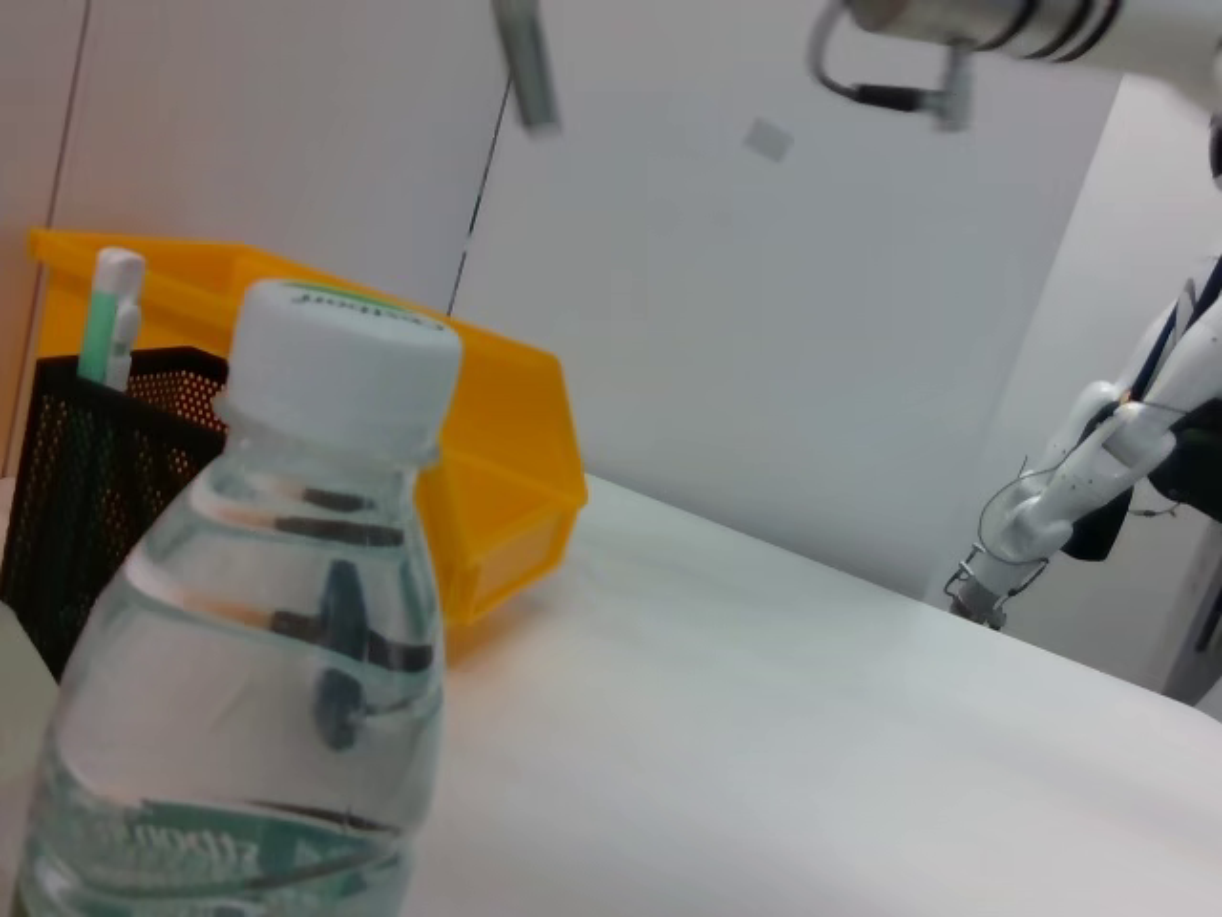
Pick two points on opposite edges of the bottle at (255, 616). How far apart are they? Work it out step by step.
Physical span: about 4.8 cm
Opposite edges: (108, 589), (441, 651)
Span in the image = sqrt((441 - 108)^2 + (651 - 589)^2) = 339 px
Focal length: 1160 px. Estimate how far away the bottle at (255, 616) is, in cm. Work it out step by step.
Depth = focal length * physical span / span in the image = 1160 * 4.8 / 339 = 16.4 cm
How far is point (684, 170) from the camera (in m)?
0.808
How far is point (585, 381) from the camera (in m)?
0.851
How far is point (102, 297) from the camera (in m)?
0.333
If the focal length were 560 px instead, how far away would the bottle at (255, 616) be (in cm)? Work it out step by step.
Depth = focal length * physical span / span in the image = 560 * 4.8 / 339 = 7.9 cm
